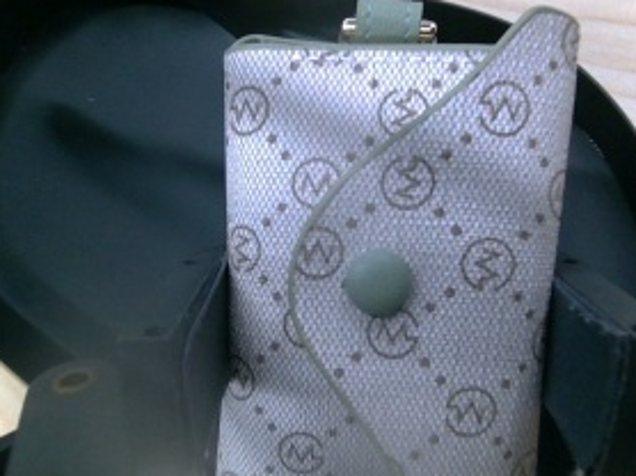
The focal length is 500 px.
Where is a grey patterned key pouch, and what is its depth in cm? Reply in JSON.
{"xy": [399, 140], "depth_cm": 7.6}
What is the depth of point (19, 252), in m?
0.221
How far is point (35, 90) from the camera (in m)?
0.230
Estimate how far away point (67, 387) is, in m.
0.064
